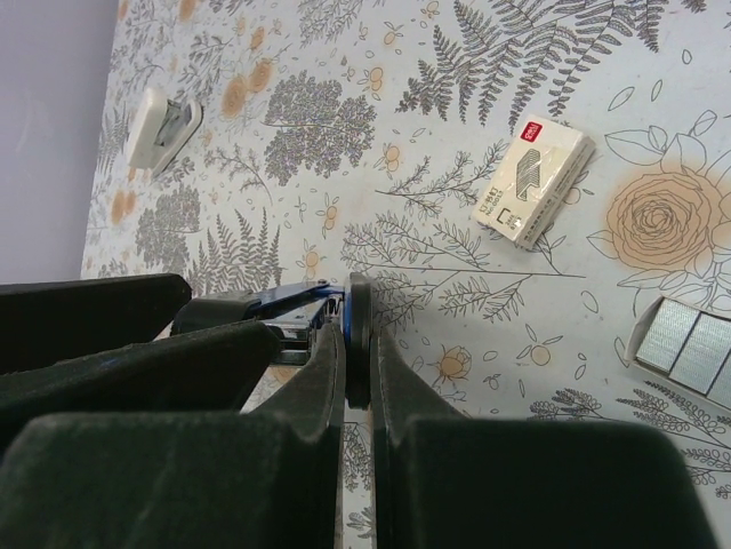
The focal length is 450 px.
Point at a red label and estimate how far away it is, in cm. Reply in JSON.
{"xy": [533, 128], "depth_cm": 20.3}
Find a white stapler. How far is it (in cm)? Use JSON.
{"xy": [163, 126], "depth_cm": 44.4}
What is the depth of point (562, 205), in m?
0.209
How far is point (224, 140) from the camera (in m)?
0.419
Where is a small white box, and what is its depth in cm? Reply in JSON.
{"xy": [544, 160], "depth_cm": 19.7}
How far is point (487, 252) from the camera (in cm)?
23.3
